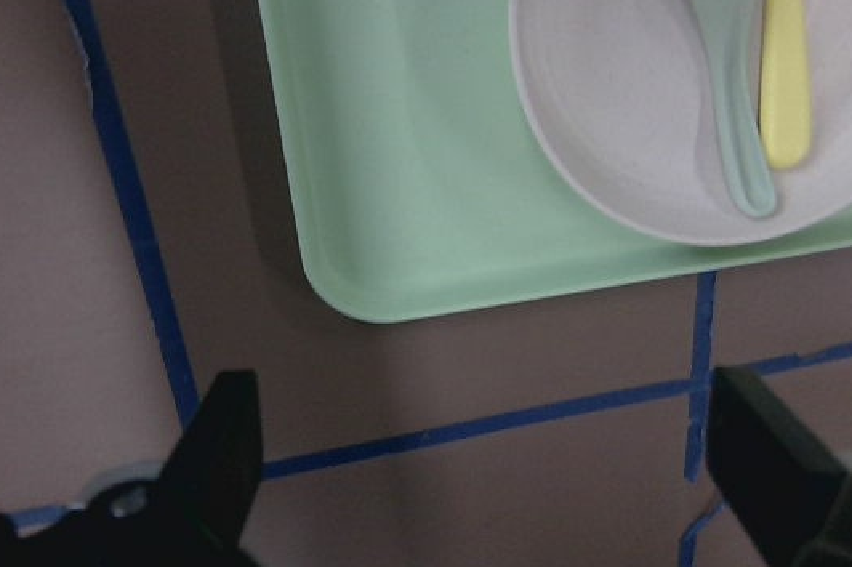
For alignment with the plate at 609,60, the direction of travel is right.
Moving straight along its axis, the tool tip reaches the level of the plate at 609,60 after 16.1 cm.
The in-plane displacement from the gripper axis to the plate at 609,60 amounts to 5.8 cm to the right and 6.7 cm up.
